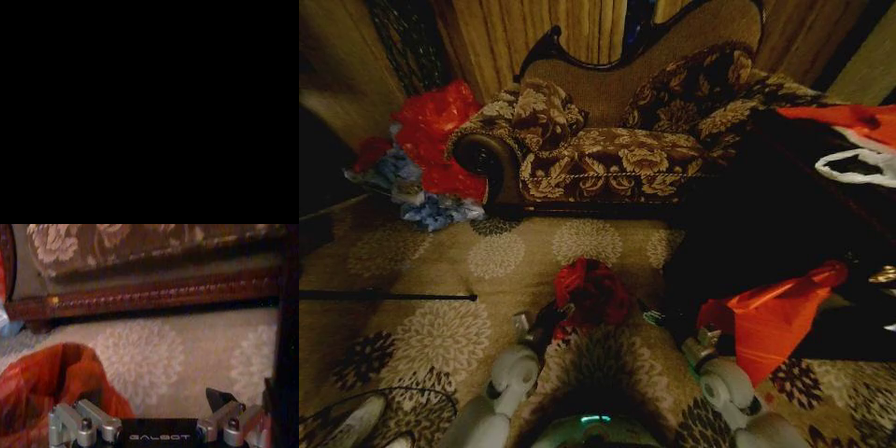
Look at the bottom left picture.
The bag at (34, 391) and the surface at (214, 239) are 60 centimeters apart.
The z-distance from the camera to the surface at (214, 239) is 69 centimeters.
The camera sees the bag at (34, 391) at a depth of 45 centimeters.
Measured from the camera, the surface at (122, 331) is 101 centimeters away.
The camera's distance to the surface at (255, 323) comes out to 87 centimeters.
